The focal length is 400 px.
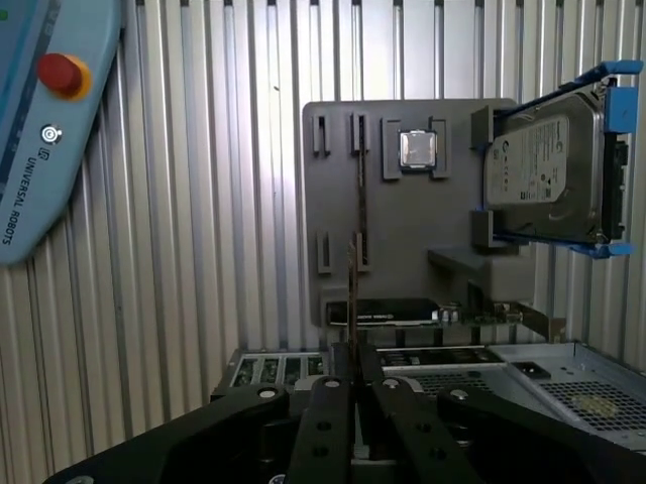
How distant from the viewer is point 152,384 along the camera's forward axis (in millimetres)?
397

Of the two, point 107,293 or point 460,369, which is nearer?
point 460,369

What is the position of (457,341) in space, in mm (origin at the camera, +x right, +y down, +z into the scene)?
(138, 97, 409)

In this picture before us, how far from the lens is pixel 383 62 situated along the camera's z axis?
0.377 meters

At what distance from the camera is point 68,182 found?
13.59 inches

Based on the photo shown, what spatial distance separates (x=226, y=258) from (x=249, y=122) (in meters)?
0.132

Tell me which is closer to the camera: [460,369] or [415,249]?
[460,369]

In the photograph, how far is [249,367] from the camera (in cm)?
35.9

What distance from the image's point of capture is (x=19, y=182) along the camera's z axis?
339 millimetres

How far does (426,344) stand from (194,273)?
243 millimetres

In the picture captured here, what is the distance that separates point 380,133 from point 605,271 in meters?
0.276

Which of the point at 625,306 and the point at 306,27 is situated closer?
the point at 306,27

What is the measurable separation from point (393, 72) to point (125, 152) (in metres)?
0.264

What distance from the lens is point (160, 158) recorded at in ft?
1.232

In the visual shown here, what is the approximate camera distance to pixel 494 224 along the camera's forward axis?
0.364 meters

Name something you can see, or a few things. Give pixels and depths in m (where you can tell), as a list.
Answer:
- ram (352, 292)
- pendant (40, 121): 0.335 m
- drive (545, 171): 0.288 m
- square chip (419, 150): 0.367 m
- tray (404, 232): 0.386 m

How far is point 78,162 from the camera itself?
0.348 metres

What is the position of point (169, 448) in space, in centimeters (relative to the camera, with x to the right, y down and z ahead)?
(-3.2, 4.2, 8.3)
